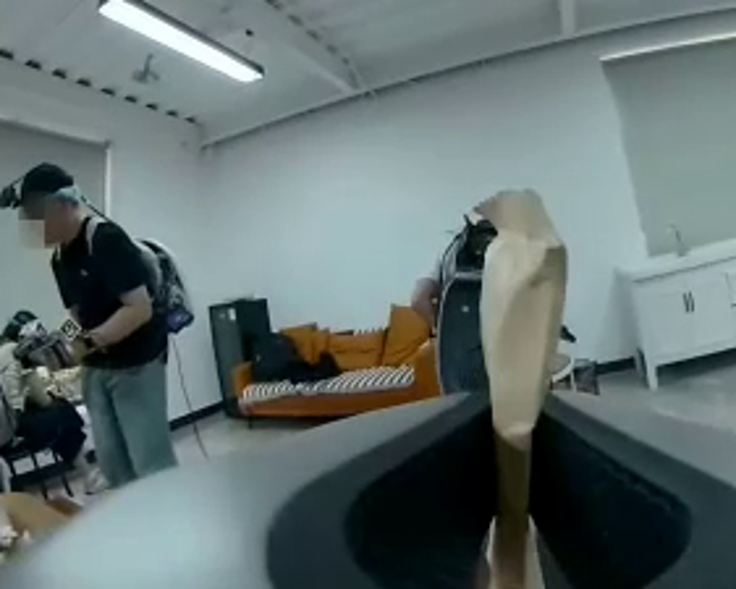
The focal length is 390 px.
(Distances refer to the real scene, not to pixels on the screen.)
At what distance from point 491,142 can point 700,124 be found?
168.3 centimetres

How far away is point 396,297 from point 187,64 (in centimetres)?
241.8

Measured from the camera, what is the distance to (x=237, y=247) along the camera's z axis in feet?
13.003

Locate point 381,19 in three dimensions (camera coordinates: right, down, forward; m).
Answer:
(-0.028, -1.858, 2.349)

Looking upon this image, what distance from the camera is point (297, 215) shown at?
3603mm

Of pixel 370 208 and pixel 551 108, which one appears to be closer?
pixel 551 108

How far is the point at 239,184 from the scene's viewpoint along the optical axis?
389.0cm

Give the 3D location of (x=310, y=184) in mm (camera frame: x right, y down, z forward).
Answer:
(-532, -941, 3509)

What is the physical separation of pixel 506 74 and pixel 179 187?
10.426 feet

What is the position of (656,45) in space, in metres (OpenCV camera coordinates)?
(2.099, -1.873, 2.027)

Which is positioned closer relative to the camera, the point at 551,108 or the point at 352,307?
the point at 551,108

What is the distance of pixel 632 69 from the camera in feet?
7.147

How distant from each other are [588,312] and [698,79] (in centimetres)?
206.8

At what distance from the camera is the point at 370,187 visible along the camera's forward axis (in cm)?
323.7

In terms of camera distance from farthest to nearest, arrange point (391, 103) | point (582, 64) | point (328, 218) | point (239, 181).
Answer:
point (239, 181), point (328, 218), point (391, 103), point (582, 64)

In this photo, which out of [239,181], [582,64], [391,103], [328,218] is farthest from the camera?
[239,181]

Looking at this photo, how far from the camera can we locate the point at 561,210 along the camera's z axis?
8.363 feet

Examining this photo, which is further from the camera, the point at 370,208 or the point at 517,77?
the point at 370,208

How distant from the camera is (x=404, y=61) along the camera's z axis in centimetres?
281.9

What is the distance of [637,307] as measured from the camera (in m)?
2.024

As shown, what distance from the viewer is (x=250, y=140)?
3784 mm

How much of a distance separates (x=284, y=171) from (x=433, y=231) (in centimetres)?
154.7

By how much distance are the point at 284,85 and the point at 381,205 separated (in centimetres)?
138.6
